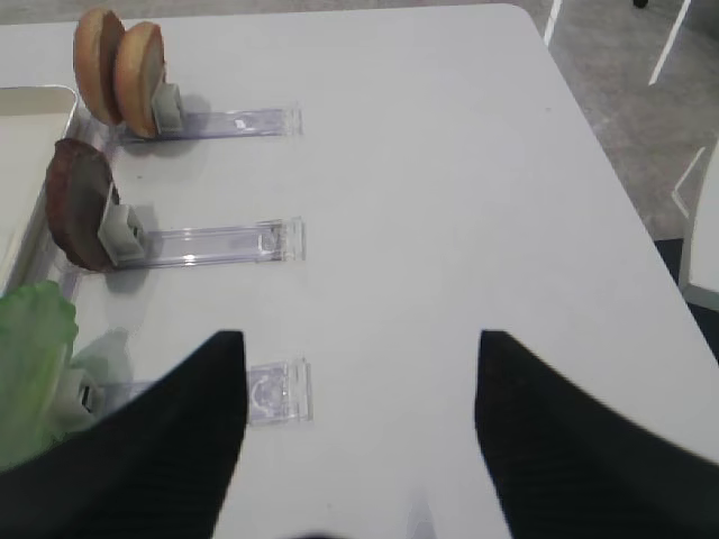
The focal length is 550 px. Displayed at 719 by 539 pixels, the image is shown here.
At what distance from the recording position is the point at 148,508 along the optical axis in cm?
7.0

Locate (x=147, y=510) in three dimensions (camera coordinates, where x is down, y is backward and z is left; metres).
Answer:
(0.032, -0.069, 0.027)

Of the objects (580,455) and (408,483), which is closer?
(580,455)

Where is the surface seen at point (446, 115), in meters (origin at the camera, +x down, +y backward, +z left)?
(-0.132, -0.529, -0.081)

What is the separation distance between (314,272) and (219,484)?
30.8cm

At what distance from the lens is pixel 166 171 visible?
0.479m

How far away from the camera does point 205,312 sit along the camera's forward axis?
0.389 meters

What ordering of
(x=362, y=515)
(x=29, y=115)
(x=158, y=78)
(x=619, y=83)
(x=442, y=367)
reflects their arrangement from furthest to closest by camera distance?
(x=619, y=83) → (x=29, y=115) → (x=158, y=78) → (x=442, y=367) → (x=362, y=515)

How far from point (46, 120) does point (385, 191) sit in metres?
0.331

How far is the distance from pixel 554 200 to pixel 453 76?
0.620ft

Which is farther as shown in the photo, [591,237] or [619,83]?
[619,83]

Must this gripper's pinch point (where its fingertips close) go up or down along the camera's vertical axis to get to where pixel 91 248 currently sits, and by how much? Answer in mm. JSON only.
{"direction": "up", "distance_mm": 27}

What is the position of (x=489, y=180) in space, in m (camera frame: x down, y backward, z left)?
(-0.062, -0.472, -0.109)

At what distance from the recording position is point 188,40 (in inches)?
24.08

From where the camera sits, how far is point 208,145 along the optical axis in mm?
500

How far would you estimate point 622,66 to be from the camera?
6.225 ft

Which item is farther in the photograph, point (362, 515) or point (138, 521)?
point (362, 515)

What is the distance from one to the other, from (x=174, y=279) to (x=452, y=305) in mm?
204

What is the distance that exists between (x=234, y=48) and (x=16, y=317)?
16.22 inches

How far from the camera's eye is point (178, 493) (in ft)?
0.267

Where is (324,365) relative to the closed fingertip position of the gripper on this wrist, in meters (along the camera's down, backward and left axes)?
(0.050, -0.241, 0.025)

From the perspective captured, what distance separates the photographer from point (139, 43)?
438mm

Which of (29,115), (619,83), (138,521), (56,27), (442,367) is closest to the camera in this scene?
(138,521)

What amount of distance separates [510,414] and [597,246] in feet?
1.196

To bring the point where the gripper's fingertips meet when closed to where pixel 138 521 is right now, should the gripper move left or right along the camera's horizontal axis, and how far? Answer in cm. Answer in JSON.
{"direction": "left", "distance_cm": 2.6}

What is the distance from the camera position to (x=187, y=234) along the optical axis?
0.433 metres

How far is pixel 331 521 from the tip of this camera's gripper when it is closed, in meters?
0.222
